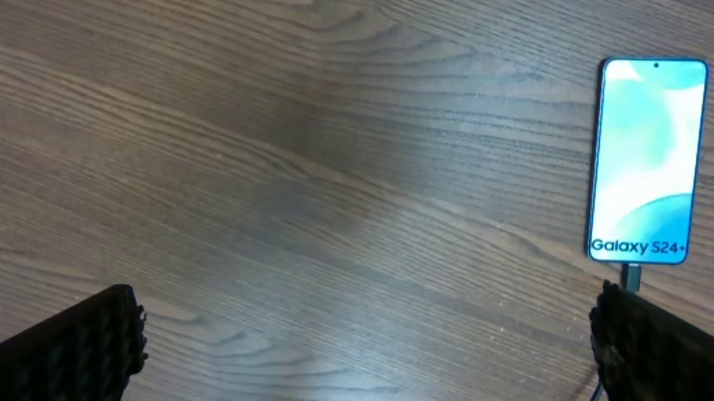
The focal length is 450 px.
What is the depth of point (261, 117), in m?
0.359
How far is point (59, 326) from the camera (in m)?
0.073
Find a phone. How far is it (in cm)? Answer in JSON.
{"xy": [654, 87], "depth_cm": 32.9}
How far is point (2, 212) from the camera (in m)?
0.383
